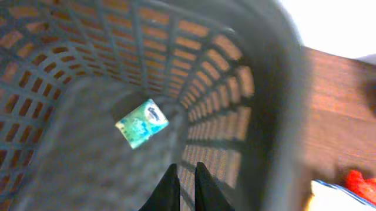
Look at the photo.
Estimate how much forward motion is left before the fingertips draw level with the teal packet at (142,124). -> 196 millimetres
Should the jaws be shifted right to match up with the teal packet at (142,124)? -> no
